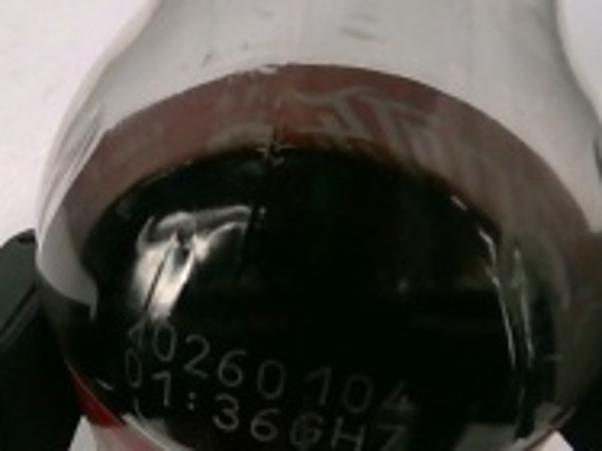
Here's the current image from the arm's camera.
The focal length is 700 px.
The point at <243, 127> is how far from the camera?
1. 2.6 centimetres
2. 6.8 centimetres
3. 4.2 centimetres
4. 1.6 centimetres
2. 6.8 centimetres
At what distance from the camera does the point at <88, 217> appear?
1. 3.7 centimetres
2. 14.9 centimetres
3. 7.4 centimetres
3. 7.4 centimetres
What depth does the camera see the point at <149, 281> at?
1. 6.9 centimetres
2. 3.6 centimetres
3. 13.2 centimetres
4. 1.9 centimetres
1. 6.9 centimetres
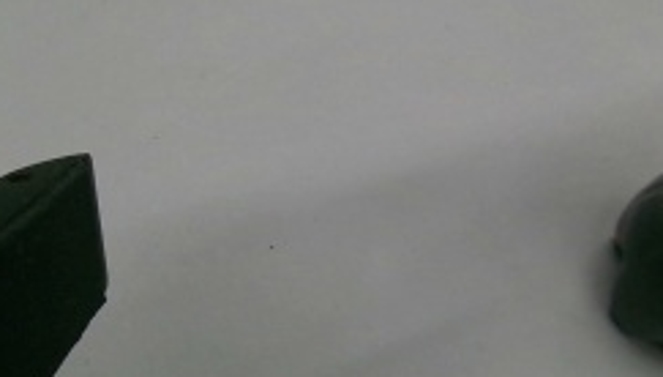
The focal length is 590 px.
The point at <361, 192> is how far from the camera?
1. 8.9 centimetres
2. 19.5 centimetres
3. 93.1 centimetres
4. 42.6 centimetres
2. 19.5 centimetres
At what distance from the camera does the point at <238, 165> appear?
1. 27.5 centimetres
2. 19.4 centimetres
2. 19.4 centimetres
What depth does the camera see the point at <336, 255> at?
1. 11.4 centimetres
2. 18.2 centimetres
2. 18.2 centimetres
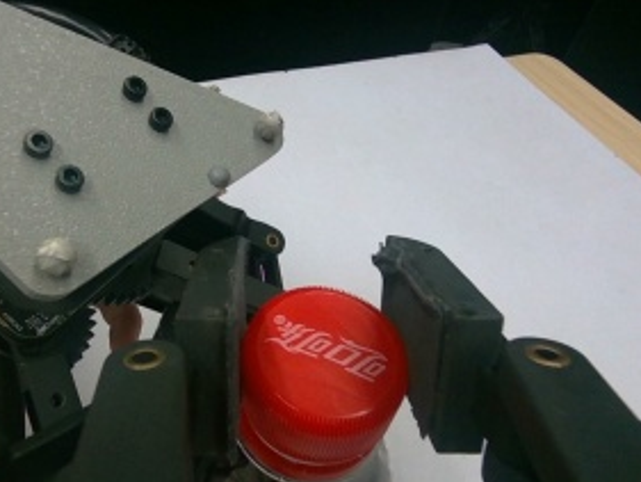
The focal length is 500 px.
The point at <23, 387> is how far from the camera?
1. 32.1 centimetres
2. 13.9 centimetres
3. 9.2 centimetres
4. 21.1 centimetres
3. 9.2 centimetres
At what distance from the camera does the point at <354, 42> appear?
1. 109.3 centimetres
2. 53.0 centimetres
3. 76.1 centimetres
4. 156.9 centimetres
1. 109.3 centimetres
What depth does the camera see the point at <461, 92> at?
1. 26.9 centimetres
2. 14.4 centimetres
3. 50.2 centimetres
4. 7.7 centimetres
3. 50.2 centimetres
